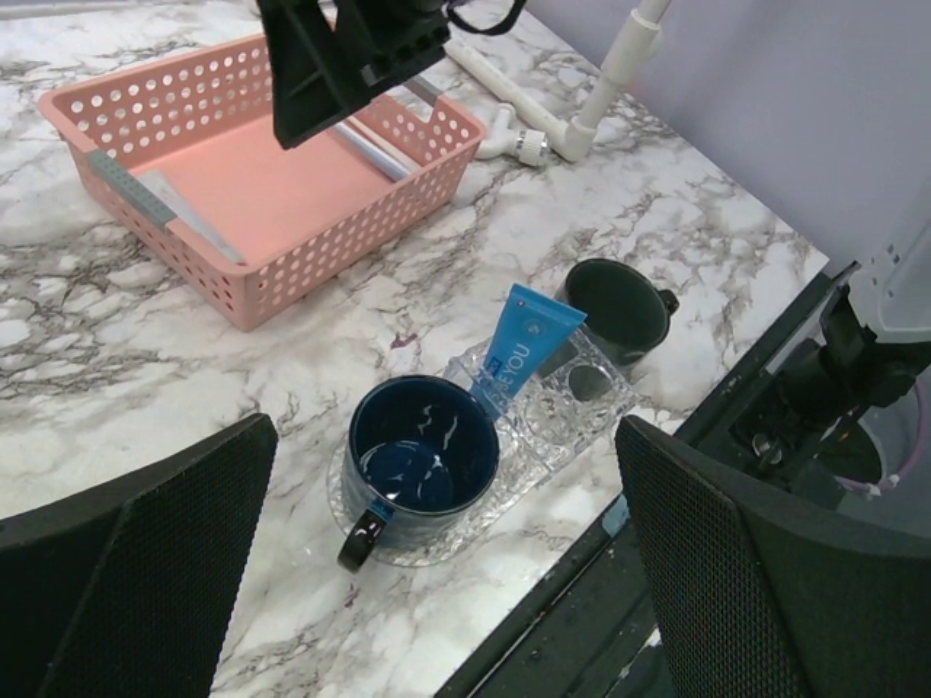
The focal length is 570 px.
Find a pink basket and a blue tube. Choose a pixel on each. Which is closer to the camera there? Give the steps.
Pink basket: at (301, 211), depth ≈ 51.7 cm
Blue tube: at (534, 323), depth ≈ 34.0 cm
Comparison: 34.0 < 51.7
Closer to the camera: blue tube
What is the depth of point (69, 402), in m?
0.369
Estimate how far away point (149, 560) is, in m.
0.091
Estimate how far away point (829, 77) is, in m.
0.688
